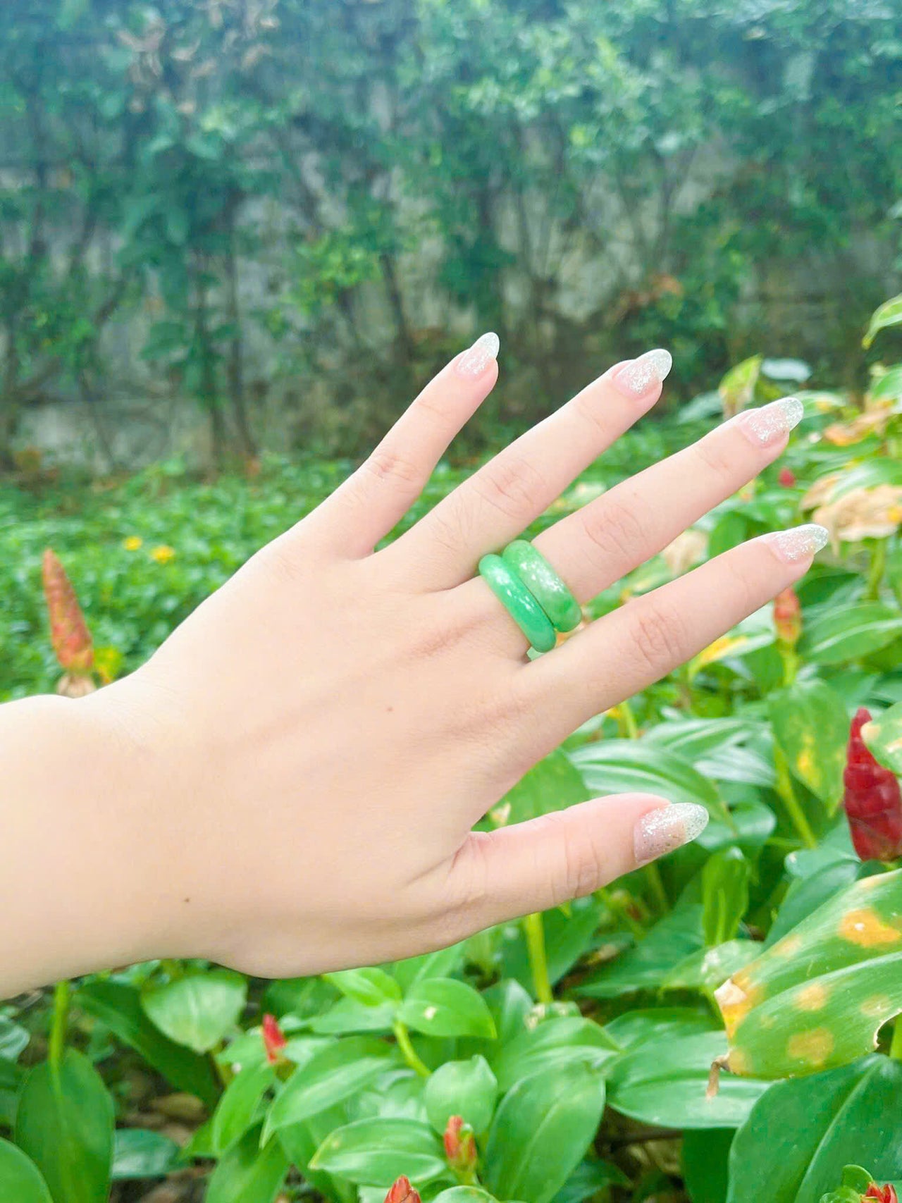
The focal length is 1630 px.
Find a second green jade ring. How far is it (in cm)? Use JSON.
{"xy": [544, 585], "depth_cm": 38.2}
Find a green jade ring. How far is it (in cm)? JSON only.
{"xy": [530, 593], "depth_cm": 38.3}
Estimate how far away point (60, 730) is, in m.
0.364
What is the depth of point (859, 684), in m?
0.498
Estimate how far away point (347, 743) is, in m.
0.375
